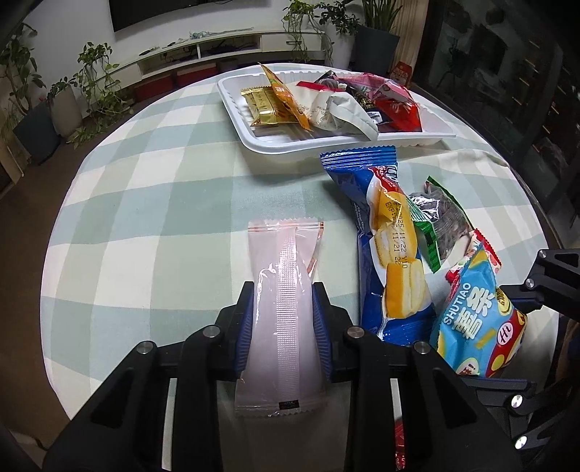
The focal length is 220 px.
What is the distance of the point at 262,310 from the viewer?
0.371 feet

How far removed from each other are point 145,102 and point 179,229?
1933 mm

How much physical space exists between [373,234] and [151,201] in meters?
0.174

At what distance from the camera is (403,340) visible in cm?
10.9

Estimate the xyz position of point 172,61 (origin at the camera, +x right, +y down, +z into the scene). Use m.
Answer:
(-0.968, -1.467, 1.322)

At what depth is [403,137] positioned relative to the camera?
0.187 meters

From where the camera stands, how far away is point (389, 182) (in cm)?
14.1

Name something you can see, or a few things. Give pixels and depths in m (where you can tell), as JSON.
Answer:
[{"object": "blue cake packet", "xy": [384, 232]}, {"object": "long pale pink packet", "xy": [286, 261], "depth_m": 0.128}, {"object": "white tray", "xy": [275, 145], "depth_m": 0.153}, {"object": "green-edged seed packet", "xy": [445, 218], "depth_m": 0.152}]

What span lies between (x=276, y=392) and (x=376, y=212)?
121 mm

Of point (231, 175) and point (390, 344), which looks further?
point (231, 175)

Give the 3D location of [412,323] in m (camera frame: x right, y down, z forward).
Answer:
(0.077, 0.054, 0.113)

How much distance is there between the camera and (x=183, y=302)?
0.129 metres

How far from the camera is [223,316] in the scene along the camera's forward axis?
89 millimetres

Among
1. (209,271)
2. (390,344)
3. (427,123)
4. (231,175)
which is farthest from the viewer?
(427,123)

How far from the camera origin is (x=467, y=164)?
0.223 m

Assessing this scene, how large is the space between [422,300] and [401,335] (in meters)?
0.025

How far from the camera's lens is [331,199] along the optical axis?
169 millimetres

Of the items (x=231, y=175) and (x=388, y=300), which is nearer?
(x=388, y=300)
